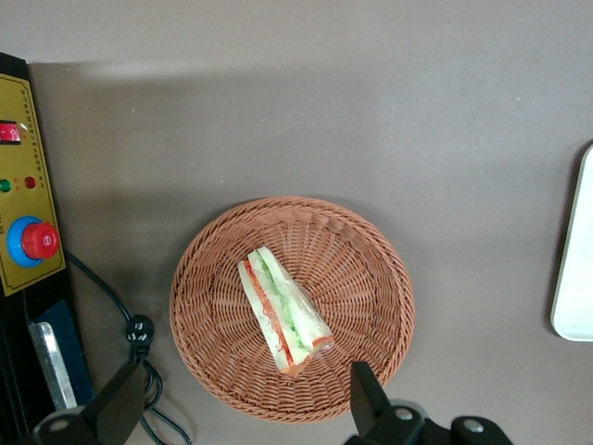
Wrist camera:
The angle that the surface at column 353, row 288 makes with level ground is 9 deg.
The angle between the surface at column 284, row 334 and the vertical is 48 deg.
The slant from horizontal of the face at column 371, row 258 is 62 deg.
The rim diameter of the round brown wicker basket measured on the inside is 10.7 inches.
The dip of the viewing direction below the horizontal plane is 79 deg.
